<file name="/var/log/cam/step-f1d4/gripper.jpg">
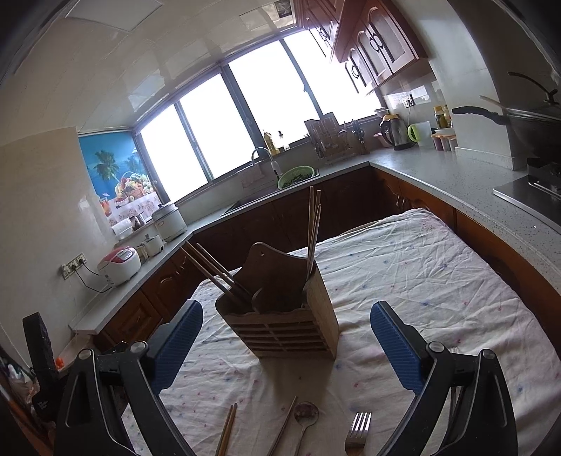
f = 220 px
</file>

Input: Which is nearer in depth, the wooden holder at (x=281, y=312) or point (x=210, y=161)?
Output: The wooden holder at (x=281, y=312).
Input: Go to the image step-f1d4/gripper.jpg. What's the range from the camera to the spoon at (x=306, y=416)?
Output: The camera is 0.20 m from the spoon at (x=306, y=416).
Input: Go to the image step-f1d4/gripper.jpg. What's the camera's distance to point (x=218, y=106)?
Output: It's roughly 1.87 m from the lens.
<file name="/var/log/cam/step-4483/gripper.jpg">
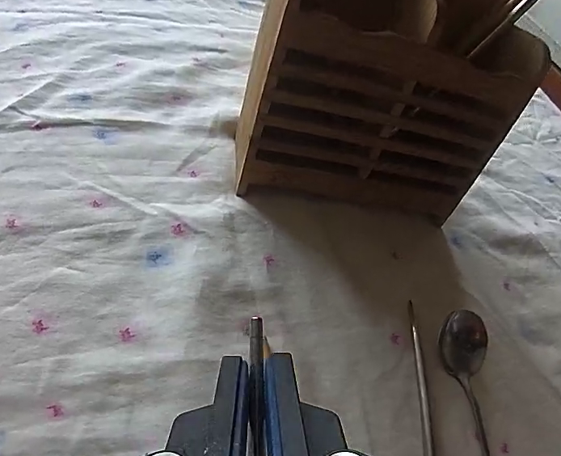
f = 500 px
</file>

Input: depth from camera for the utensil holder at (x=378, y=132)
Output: I'd estimate 0.26 m.
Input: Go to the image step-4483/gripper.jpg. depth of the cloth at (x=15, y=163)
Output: 0.25 m or so.
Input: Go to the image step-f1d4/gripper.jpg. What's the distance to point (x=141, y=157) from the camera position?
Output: 2.07 m from the camera.
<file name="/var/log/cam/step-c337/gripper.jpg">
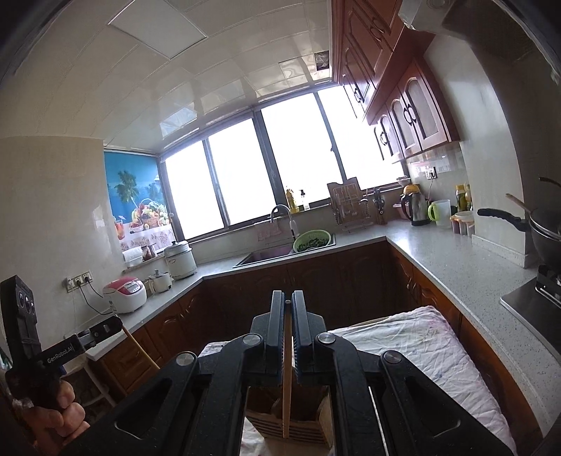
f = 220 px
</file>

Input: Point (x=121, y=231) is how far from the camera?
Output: I'd estimate 1.59 m.
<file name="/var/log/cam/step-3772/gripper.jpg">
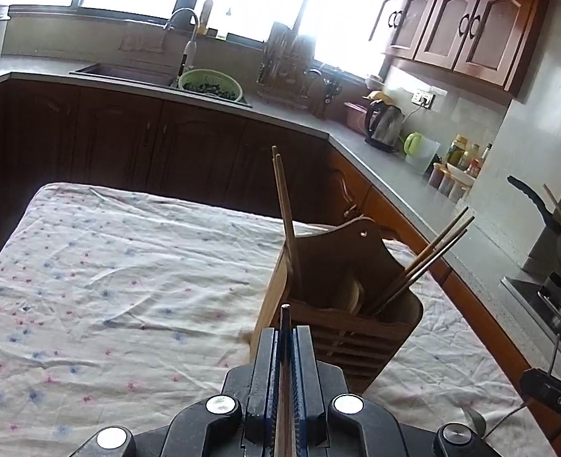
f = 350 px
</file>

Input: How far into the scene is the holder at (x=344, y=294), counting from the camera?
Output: 0.35 m.
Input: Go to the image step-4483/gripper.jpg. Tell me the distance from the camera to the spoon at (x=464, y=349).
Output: The depth is 0.24 m.
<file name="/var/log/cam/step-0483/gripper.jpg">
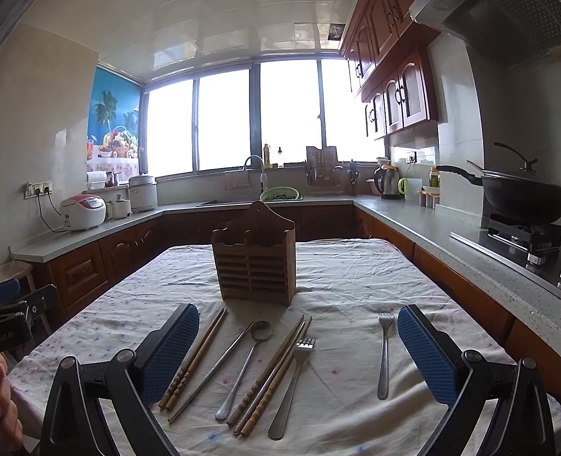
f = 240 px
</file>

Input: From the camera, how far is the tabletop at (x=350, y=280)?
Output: Around 0.51 m.
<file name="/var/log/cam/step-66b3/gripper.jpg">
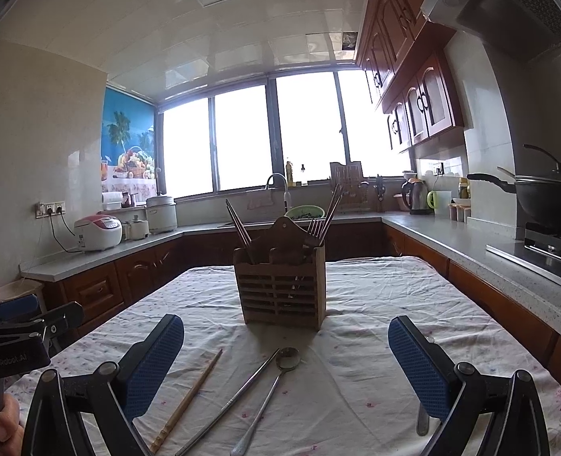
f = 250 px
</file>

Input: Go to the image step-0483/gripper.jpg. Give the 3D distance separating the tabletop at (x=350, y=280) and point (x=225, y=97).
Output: Roughly 2.39 m in a straight line.
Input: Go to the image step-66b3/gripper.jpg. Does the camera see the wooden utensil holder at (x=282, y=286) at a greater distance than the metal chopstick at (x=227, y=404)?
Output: Yep.
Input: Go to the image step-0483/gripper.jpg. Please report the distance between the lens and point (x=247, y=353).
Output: Looks like 0.30 m.
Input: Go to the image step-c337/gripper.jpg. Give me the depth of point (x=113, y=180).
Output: Around 1.55 m.
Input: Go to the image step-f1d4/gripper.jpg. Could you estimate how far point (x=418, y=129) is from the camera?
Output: Point (x=418, y=129) sits about 0.96 m away.
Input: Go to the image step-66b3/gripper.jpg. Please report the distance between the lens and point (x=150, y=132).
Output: Its depth is about 2.34 m.
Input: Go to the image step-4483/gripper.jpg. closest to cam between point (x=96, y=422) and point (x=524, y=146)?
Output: Point (x=96, y=422), it seems.
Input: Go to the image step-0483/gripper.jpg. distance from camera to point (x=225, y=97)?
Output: 2.22 m.
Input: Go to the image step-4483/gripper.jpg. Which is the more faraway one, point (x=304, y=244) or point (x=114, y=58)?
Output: Point (x=114, y=58) is further away.
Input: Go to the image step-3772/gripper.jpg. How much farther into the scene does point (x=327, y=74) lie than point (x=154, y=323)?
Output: 1.35 m, approximately.
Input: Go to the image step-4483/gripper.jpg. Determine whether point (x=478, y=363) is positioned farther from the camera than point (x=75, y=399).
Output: Yep.
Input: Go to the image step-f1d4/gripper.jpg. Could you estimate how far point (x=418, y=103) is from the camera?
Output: That's 1.08 m.
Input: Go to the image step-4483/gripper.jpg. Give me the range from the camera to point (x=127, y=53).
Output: Depth: 0.36 m.
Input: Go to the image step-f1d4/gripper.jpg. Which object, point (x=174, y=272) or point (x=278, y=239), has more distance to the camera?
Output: Looks like point (x=278, y=239).
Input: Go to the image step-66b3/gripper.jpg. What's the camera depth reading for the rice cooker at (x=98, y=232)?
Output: Around 1.15 m.
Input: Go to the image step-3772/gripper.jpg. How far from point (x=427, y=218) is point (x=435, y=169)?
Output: The distance is about 0.51 m.
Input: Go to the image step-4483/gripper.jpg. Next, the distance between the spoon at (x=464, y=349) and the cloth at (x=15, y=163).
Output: It comes to 0.26 m.
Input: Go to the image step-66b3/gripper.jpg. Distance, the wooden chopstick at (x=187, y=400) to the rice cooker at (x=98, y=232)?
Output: About 1.34 m.
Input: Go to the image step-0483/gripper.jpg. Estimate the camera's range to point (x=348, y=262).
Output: It's about 0.60 m away.
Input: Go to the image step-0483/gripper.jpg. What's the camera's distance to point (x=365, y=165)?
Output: Roughly 2.16 m from the viewpoint.
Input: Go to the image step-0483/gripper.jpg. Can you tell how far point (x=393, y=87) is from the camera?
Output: Estimated at 1.26 m.
